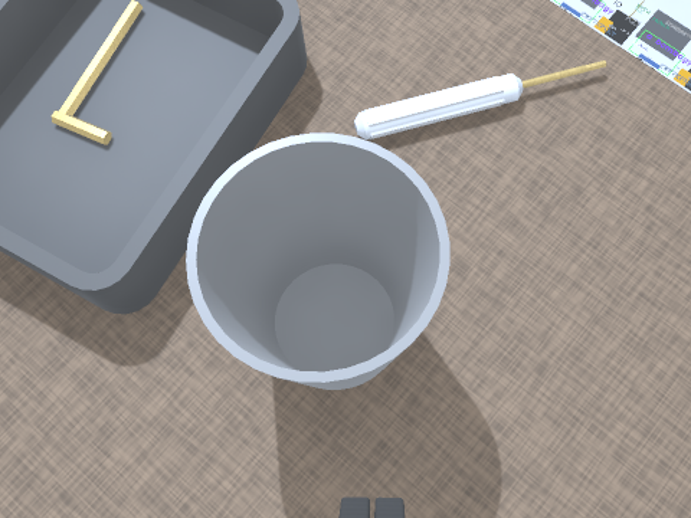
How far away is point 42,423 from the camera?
0.297 meters

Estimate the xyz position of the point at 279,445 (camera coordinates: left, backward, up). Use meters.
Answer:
(0.025, -0.291, -0.072)

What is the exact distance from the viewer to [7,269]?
31.9 cm

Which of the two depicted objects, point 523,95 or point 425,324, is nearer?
point 425,324

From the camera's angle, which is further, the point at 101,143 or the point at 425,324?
the point at 101,143

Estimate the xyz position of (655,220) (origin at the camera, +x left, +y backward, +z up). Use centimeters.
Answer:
(-13.2, -31.3, 1.6)

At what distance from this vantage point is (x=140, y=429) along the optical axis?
29.5 centimetres

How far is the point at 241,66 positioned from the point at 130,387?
149 millimetres

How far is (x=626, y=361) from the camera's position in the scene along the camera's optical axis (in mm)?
295

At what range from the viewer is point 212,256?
0.234 m

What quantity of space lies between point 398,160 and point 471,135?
11.1 cm

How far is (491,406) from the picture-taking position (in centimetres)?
29.2

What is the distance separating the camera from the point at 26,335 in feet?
1.014

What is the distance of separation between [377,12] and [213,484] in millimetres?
222

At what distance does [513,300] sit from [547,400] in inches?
1.67

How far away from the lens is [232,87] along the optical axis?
33.9 cm

